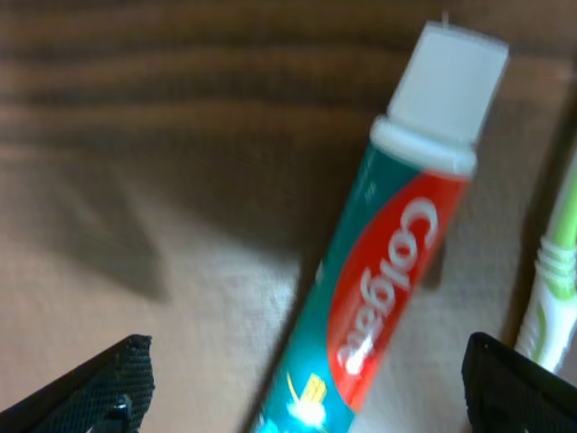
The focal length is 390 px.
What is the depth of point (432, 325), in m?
0.111
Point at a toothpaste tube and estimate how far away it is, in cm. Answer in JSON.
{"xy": [418, 164], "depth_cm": 7.7}
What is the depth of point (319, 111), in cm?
8.8
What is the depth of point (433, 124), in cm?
7.8
